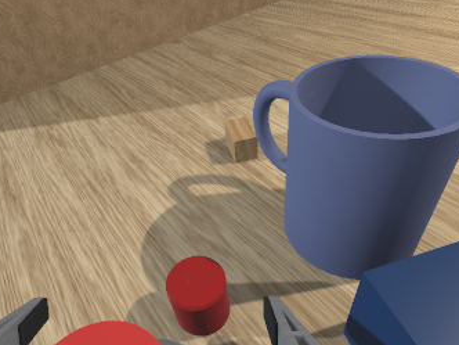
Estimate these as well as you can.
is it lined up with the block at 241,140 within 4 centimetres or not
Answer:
No.
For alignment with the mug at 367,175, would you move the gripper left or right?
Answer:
Right.
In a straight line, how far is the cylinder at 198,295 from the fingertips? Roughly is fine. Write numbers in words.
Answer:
Two centimetres.
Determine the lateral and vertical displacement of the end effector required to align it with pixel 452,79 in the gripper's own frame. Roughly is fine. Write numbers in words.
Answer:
Thirteen centimetres to the right, ten centimetres up.
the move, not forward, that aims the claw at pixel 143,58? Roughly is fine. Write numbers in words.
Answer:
Six centimetres to the left, sixteen centimetres up.
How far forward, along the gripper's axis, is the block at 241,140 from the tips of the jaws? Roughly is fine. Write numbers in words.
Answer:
Eleven centimetres.
